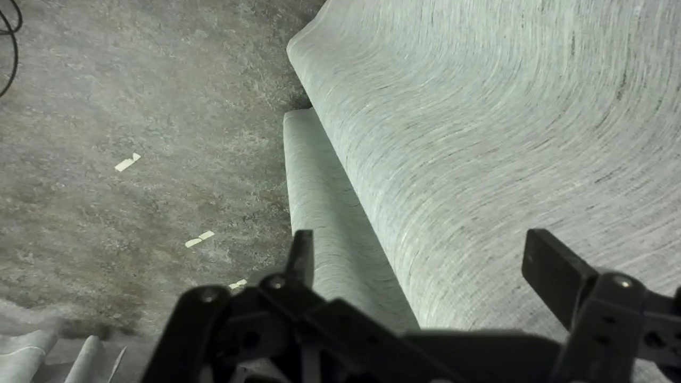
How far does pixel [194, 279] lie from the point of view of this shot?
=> I'd estimate 172.1 cm.
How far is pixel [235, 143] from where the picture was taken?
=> It's roughly 149.3 cm from the lens.
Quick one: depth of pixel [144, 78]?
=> About 135.8 cm.
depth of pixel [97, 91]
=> About 135.4 cm.
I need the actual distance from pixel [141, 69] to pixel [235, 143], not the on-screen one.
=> They're about 39.8 cm apart.
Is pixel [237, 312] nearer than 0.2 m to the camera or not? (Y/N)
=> Y.
